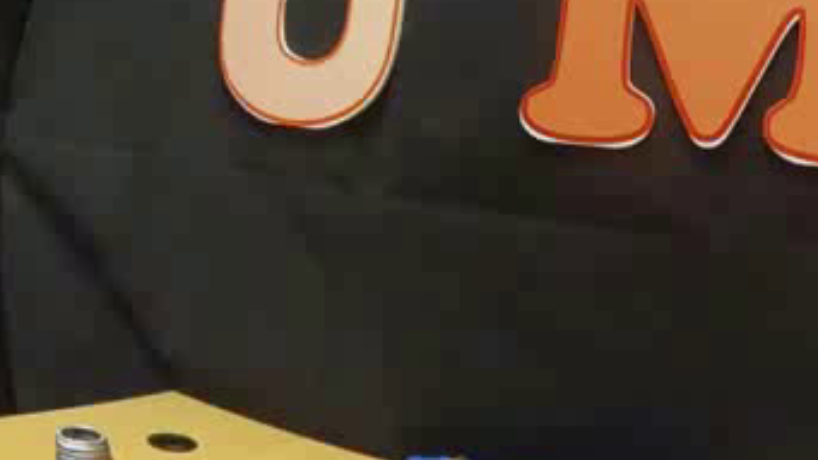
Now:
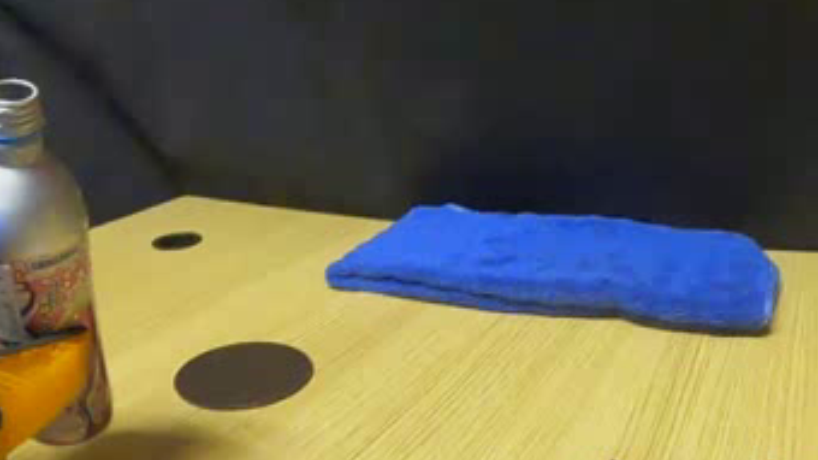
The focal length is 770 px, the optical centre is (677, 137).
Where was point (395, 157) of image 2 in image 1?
[397, 403]
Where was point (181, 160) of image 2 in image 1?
[176, 362]
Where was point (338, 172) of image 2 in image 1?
[336, 404]
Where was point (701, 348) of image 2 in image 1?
out of view
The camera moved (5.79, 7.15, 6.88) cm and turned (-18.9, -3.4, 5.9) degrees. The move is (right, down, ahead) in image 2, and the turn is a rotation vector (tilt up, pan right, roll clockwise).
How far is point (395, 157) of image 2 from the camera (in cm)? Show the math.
Same point in image 1: (397, 403)
Lens distortion: too large to triangulate
Estimated depth ~ 74.9 cm
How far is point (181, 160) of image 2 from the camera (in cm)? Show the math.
Same point in image 1: (176, 362)
Lens distortion: too large to triangulate
Estimated depth ~ 85.2 cm
